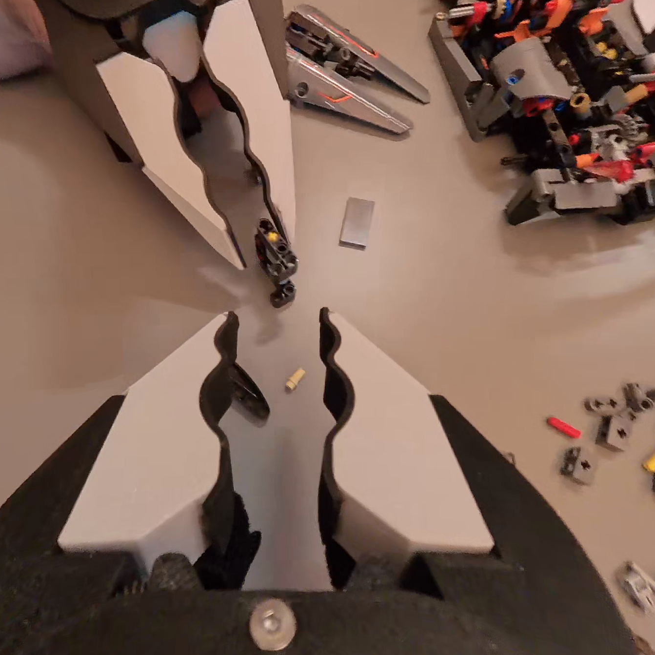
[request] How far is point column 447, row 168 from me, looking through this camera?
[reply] 10.7 inches
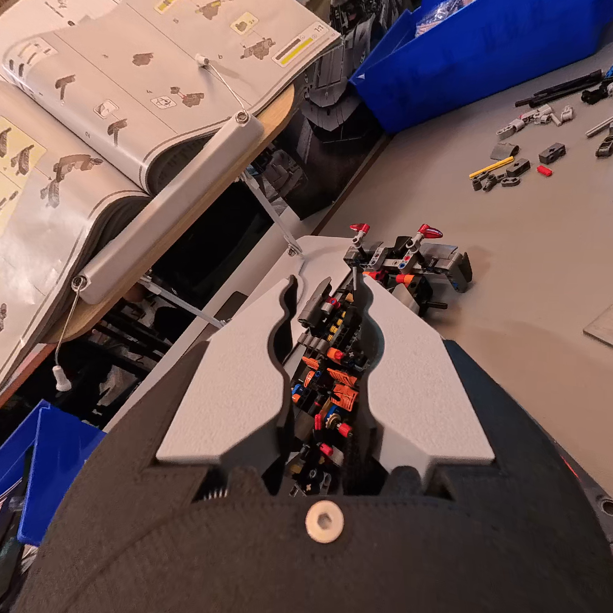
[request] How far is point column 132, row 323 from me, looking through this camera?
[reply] 70.8 inches
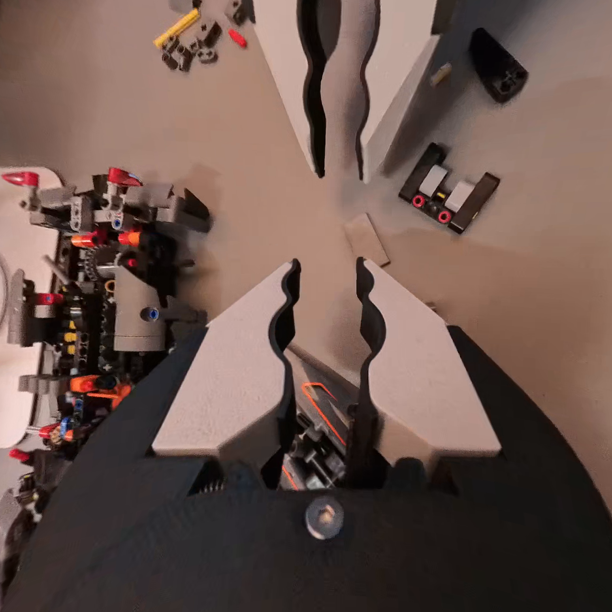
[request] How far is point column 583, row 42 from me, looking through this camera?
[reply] 5.7 inches
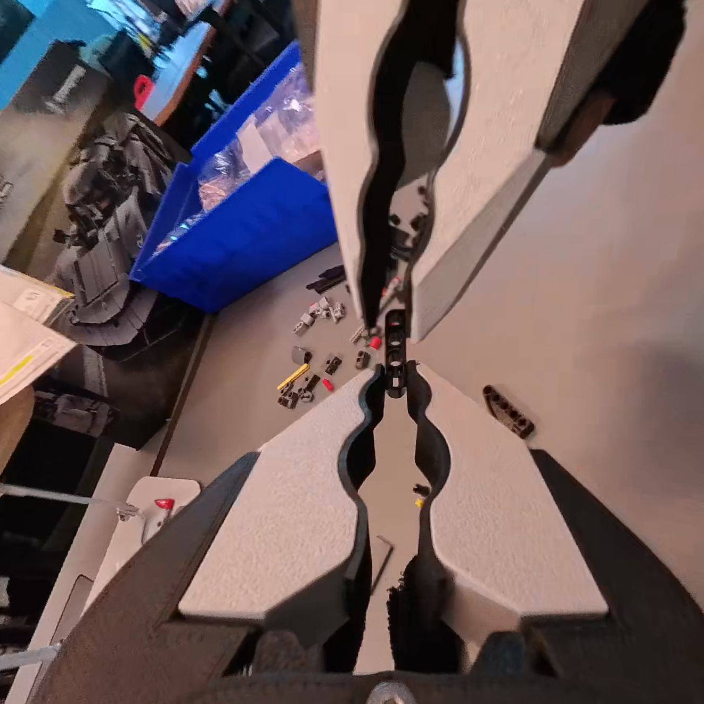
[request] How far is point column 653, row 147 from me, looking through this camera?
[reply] 10.3 inches
